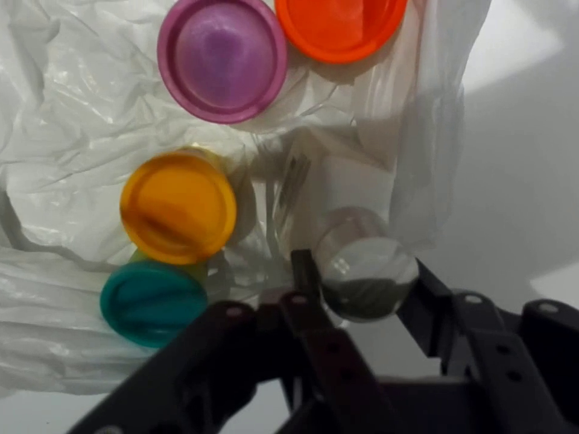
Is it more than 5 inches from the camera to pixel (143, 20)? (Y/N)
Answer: Y
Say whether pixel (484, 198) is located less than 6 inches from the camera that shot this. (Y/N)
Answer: N
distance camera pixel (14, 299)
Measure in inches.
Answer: about 8.4 inches
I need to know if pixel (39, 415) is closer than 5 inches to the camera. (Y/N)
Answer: N
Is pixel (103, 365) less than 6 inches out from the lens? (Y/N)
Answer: N
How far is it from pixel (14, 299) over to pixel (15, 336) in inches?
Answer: about 0.7 inches
